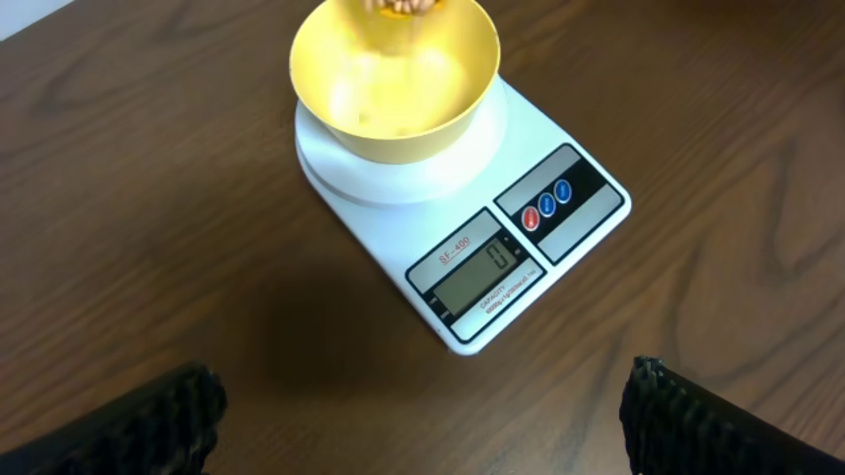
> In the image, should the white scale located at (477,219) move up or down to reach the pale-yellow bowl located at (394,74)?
Up
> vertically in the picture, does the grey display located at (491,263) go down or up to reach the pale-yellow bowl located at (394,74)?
Up
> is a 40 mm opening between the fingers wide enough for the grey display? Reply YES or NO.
YES
